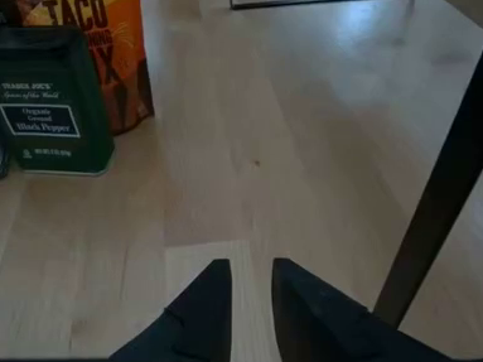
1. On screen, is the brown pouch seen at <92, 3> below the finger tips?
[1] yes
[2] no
2
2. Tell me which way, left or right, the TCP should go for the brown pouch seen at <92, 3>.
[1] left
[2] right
1
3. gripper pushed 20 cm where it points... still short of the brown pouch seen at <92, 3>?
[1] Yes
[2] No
2
